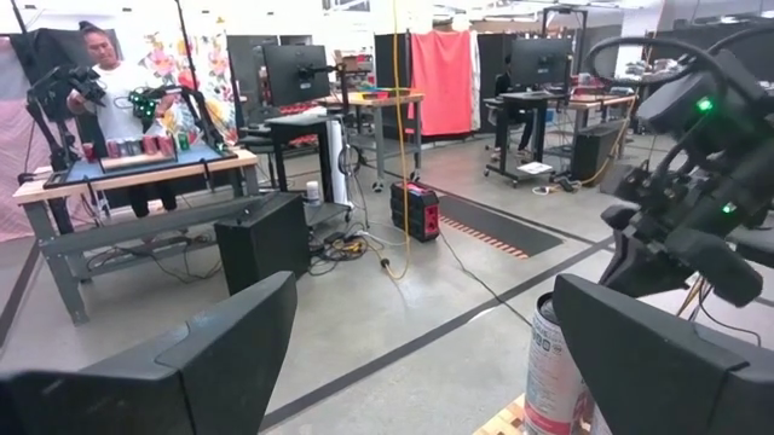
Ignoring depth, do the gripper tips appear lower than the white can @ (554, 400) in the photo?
No.
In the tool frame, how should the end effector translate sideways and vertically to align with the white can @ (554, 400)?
Go 5.4 in right and 8.6 in down.
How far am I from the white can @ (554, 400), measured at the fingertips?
12.4 in, roughly.
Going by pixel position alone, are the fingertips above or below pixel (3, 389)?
In the photo, the fingertips are above pixel (3, 389).
